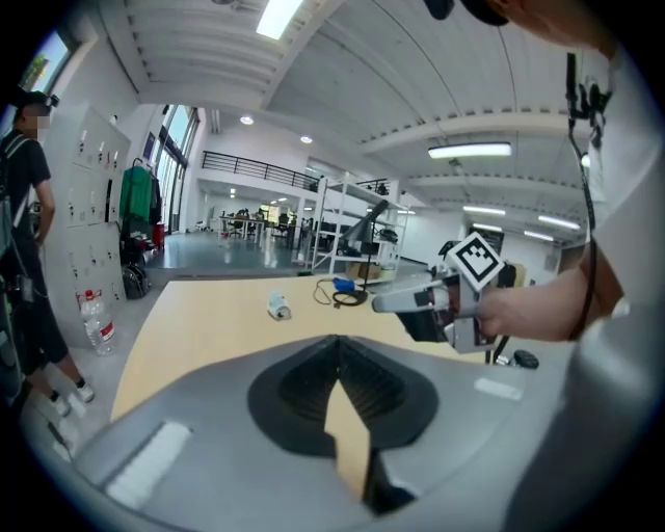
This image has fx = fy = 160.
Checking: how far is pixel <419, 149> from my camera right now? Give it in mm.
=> about 2250 millimetres
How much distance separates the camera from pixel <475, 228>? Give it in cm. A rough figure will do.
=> about 468 centimetres
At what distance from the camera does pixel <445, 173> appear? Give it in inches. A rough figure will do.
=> about 111 inches
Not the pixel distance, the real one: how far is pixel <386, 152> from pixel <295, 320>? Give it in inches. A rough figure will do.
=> about 135 inches
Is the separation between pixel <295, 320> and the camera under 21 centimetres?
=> no
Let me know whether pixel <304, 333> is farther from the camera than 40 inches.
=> no
